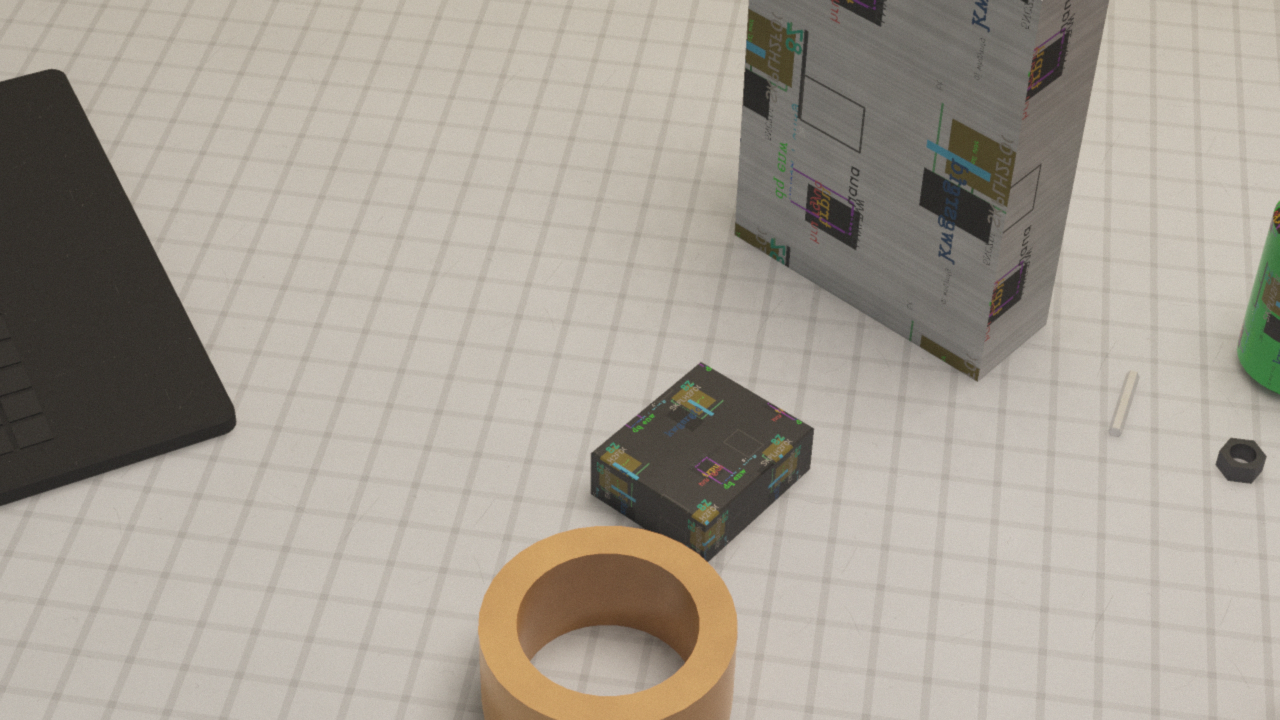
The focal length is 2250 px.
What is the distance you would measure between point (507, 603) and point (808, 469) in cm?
18.8

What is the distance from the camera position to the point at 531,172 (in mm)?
1218

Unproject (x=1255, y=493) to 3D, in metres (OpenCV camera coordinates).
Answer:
(0.289, 0.063, 1.056)

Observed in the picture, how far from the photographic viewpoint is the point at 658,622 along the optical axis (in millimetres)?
981

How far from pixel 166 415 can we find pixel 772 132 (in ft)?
1.07

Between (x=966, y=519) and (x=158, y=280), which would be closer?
(x=966, y=519)

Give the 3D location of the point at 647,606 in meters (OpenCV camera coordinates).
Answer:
(0.003, 0.107, 0.978)

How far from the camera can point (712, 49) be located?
1.30 meters

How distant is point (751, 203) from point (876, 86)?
0.13 meters

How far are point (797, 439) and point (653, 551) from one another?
0.363 ft

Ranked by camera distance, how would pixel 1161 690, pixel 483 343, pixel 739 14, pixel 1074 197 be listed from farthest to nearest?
pixel 739 14
pixel 1074 197
pixel 483 343
pixel 1161 690

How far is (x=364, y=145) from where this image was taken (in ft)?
4.04

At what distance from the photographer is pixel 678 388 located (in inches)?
41.69

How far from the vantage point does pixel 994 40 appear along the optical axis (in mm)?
980

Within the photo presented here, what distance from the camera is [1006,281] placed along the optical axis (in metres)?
1.07

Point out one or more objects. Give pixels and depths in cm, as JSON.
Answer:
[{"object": "nut", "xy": [1244, 453], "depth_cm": 106.9}]

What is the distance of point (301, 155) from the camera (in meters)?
1.23

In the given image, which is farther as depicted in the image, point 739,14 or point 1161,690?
point 739,14
